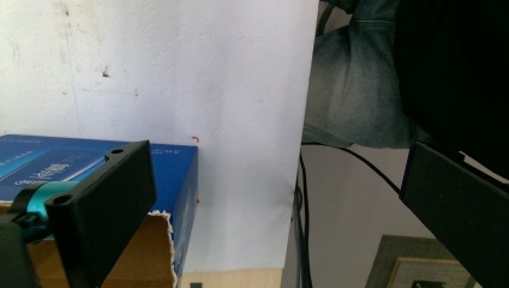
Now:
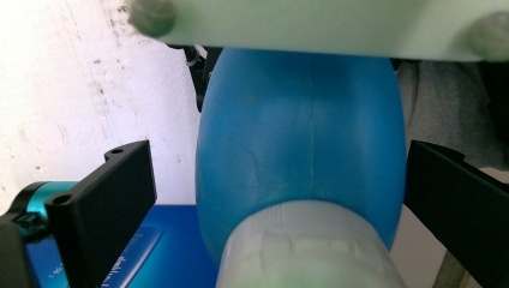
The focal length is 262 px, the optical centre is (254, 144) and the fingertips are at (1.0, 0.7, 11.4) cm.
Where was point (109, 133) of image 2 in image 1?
[68, 58]
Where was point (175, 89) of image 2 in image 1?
[142, 22]
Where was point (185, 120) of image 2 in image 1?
[148, 54]
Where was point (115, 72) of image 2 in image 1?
out of view
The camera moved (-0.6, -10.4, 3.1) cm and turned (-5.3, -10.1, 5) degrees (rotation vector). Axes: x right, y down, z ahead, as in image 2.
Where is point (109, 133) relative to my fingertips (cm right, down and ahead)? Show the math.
Same point in image 1: (68, 58)
Lens distortion: small
Without the rotation = (68, 58) rotated by (5.3, 10.1, -5) degrees = (119, 54)
Disparity in y = 54 − 133 = -79 px
Pixels from centre = 54 − 144 = -90 px
Depth = (focal length × move down − pixels from centre × move ahead) / disparity = (262 × (-10.4) − (-90) × 3.1) / (-79) = (-2724.8 − (-279)) / (-79) = -2445.8 / (-79) = 31.0 cm
Right of the camera = (x − centre x) × depth / focal length = (109 − 254) × 31.0 / 262 = -17.2 cm
Down from the camera = (y − centre y) × depth / focal length = (133 − 144) × 31.0 / 262 = -1.3 cm
Offset = (right, down, depth) − fingertips = (-17.2, -1.3, 31.0) − (1.0, 0.7, 11.4) = (-18.2, -2.0, 19.6) cm
If I closed now, would that point be between the fingertips? no
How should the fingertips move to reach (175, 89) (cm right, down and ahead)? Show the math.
Same point in image 1: (142, 22)
Lens distortion: small
Without the rotation = (142, 22) rotated by (5.3, 10.1, -5) degrees = (179, 8)
Disparity in y = 8 − 89 = -81 px
Pixels from centre = 8 − 144 = -136 px
Depth = (focal length × move down − pixels from centre × move ahead) / disparity = (262 × (-10.4) − (-136) × 3.1) / (-81) = (-2724.8 − (-421.6)) / (-81) = -2303.2 / (-81) = 28.4 cm
Right of the camera = (x − centre x) × depth / focal length = (175 − 254) × 28.4 / 262 = -8.6 cm
Down from the camera = (y − centre y) × depth / focal length = (89 − 144) × 28.4 / 262 = -6.0 cm
Offset = (right, down, depth) − fingertips = (-8.6, -6.0, 28.4) − (1.0, 0.7, 11.4) = (-9.6, -6.7, 17.0) cm
If I closed now, would that point be between the fingertips? no
